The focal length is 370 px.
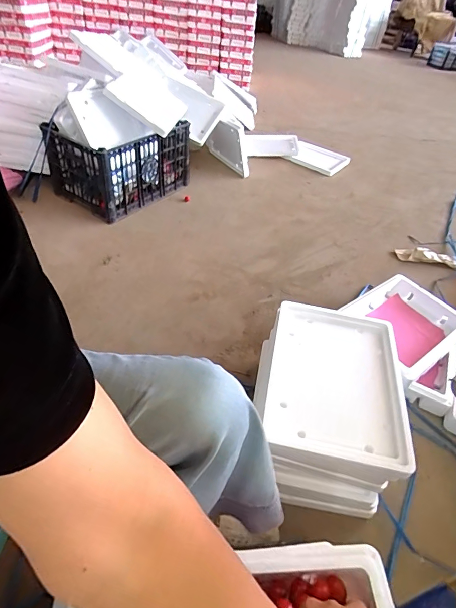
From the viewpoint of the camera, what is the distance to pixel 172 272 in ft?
4.118

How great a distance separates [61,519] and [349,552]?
38.8 centimetres

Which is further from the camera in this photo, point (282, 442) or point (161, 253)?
point (161, 253)

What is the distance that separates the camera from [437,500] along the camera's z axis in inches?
32.04

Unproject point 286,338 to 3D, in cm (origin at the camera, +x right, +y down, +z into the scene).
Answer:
(13.0, 7.4, 81.8)

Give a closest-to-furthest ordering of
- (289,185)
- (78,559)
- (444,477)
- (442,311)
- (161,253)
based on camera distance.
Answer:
1. (78,559)
2. (444,477)
3. (442,311)
4. (161,253)
5. (289,185)

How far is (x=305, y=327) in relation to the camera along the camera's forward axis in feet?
2.781

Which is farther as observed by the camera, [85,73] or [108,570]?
[85,73]

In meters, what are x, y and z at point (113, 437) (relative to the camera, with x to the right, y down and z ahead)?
(-0.070, 0.081, 0.238)

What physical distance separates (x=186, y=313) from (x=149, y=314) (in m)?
0.116

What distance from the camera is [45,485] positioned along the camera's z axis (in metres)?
0.197

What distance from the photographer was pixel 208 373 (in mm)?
427

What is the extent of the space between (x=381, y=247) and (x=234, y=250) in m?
0.633

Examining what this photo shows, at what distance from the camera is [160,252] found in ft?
4.371

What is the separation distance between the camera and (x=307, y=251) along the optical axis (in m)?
1.432

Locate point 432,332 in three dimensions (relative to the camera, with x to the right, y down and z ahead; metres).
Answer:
(0.588, 0.079, 1.037)

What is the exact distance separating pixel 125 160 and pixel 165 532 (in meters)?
1.324

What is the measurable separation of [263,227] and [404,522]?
1094 mm

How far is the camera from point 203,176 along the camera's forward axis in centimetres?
175.2

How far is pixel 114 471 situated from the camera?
23.1 cm

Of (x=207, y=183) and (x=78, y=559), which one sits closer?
(x=78, y=559)

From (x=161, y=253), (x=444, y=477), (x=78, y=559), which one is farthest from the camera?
(x=161, y=253)

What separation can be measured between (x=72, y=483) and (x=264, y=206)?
1.493 metres
